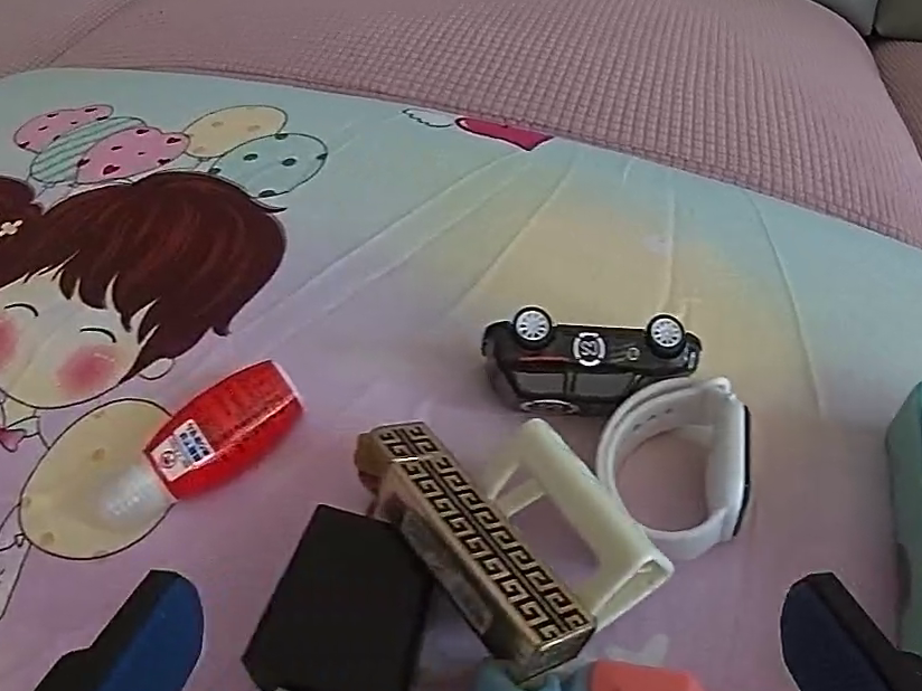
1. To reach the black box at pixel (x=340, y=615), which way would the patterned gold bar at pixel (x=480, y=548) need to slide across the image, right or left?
left
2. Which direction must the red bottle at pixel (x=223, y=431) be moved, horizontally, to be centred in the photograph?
right
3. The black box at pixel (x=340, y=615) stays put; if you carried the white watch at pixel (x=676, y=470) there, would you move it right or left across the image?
left
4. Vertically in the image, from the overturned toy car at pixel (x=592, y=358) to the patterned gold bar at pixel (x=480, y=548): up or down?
down
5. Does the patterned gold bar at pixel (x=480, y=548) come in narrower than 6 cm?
yes
